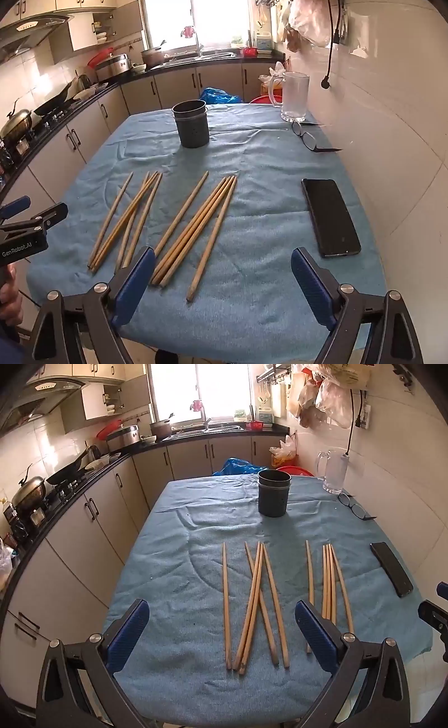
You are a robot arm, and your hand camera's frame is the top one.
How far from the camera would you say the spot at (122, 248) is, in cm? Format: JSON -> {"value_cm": 26.3}
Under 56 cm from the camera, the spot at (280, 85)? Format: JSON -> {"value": false}
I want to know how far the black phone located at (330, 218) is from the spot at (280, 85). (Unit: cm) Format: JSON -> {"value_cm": 116.3}
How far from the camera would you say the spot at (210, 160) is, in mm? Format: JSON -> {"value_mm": 421}
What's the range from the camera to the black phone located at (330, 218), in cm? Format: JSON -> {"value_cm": 27.6}
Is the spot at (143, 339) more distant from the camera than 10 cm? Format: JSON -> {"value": true}
